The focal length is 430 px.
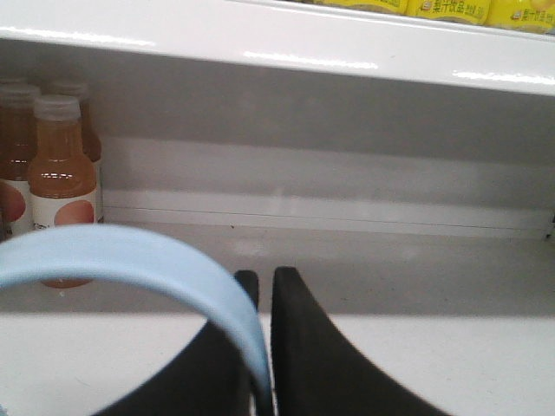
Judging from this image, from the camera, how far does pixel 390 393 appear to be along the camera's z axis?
6.3 centimetres

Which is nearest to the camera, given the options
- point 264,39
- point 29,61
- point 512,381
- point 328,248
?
point 264,39

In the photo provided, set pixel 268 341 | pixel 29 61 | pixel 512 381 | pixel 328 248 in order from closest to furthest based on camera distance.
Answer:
pixel 268 341 < pixel 512 381 < pixel 29 61 < pixel 328 248

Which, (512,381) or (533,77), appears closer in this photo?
(533,77)

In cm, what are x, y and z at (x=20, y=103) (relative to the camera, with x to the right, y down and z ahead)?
(-24.7, -8.4, 43.0)

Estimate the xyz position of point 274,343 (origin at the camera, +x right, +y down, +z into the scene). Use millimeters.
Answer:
(2, 38, 103)

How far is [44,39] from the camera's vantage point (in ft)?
0.701

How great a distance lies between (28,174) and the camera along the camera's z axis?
16.74 inches

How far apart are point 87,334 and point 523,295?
1.699ft

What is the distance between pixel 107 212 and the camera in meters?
0.585

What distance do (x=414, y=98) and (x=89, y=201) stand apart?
1.398 feet

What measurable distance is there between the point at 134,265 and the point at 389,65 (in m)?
0.196

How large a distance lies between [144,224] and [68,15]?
395mm

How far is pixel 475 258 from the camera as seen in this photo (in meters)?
0.627

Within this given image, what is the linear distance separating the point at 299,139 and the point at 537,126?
0.354 meters

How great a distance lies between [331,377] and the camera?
67mm

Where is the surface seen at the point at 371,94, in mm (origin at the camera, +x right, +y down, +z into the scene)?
(137, -122, 565)

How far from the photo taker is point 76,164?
0.434 metres

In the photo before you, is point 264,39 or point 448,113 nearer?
point 264,39

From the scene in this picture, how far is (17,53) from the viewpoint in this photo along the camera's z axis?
480 millimetres

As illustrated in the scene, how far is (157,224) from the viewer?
23.42 inches

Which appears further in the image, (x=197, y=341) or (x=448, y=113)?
(x=448, y=113)

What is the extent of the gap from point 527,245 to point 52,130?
69.0 cm
